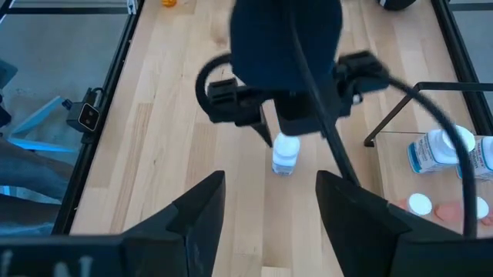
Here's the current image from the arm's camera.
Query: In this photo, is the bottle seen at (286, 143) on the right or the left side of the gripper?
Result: Right
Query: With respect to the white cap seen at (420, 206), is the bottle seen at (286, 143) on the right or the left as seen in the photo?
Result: Left
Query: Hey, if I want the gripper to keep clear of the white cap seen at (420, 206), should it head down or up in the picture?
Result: Up
